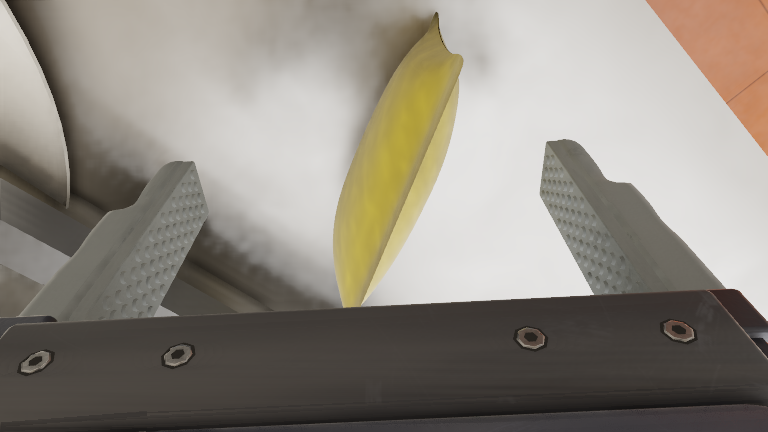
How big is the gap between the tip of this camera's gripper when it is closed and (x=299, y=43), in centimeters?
6.9

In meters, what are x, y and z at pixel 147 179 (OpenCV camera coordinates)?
(-0.106, -0.016, 0.225)

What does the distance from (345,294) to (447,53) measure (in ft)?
0.306

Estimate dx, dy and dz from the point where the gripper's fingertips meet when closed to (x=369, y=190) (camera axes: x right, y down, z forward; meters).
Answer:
(-0.001, 0.004, 0.004)

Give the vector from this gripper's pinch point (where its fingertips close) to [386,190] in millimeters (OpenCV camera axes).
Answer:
(5, 4, -1)

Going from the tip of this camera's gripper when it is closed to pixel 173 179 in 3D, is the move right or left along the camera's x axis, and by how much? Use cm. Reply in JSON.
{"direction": "left", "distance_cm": 5.8}

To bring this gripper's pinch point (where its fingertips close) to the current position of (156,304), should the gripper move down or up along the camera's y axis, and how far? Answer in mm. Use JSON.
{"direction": "down", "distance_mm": 35}

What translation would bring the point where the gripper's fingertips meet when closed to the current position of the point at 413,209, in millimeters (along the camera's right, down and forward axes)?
(14, 10, 6)

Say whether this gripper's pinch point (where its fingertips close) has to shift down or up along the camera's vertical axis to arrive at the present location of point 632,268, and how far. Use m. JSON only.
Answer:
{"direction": "down", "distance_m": 0.023}

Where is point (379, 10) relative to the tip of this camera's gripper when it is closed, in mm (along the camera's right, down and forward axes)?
(3, -65, 24)

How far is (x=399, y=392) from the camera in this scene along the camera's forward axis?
6.4 centimetres

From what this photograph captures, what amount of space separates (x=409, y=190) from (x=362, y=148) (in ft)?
0.106

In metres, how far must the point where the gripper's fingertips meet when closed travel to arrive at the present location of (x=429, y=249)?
0.093

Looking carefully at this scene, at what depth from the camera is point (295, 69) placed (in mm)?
199

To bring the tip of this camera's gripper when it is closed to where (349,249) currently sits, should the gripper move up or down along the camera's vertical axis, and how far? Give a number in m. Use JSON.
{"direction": "down", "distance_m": 0.025}

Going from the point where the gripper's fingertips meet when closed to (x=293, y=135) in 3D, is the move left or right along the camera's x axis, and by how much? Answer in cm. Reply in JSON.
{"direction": "left", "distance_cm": 3.5}

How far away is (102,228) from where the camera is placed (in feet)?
0.413

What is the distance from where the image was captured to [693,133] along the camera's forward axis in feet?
0.710

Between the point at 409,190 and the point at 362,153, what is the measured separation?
30mm

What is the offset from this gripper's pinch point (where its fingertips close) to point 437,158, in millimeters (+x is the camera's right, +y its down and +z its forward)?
(22, -6, -2)
